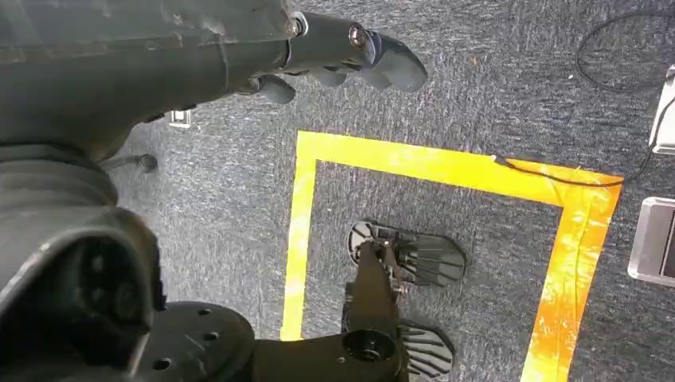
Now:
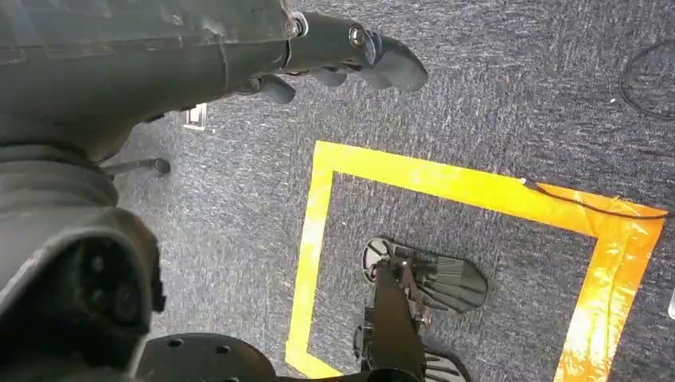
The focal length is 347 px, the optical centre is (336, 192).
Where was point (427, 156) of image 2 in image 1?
[404, 139]
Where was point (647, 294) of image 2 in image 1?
[609, 256]
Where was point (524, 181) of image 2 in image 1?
[495, 157]
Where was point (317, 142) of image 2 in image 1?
[300, 133]
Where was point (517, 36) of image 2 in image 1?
[482, 19]
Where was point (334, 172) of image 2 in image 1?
[317, 160]
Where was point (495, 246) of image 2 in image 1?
[471, 221]
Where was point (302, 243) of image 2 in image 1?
[290, 232]
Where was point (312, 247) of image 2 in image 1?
[300, 235]
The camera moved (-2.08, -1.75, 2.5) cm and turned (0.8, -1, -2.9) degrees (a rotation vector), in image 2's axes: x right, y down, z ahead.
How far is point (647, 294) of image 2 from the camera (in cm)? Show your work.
Match in image 1: (609, 256)
Lens distortion: small
Without the rotation = (609, 256) rotated by (-0.8, 1, 2.9) degrees = (616, 276)
Disparity in x = 616 - 647 = -31 px
Pixels from centre = 616 - 336 = 280 px
Depth = (focal length * move right - pixels from centre * move ahead) / disparity = (347 * (-2.08) - 280 * 2.5) / (-31) = (-721.76 - 700) / (-31) = -1421.76 / (-31) = 45.9 cm
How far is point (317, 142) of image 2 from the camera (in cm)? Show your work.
Match in image 1: (300, 133)
Lens distortion: small
Without the rotation = (300, 133) rotated by (-0.8, 1, 2.9) degrees = (309, 136)
Disparity in x = 309 - 317 = -8 px, too small to triangulate
Estimated depth ~ 76.6 cm
